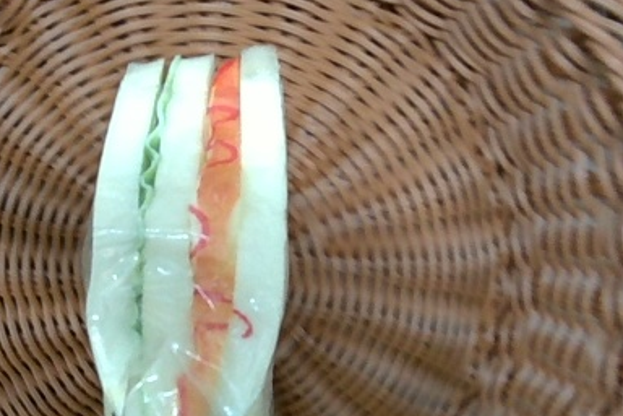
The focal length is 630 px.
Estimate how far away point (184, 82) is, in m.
0.177
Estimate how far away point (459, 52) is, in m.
0.213
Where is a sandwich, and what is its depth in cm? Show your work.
Pixel: (189, 272)
Opposite edges: (88, 329), (279, 329)
Apparent span = 279 - 88 = 191 px
Actual span ~ 4.5 cm
Distance from the camera = focal length * actual span / apparent span = 630 * 4.5 / 191 = 14.8 cm
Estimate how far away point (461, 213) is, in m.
0.226
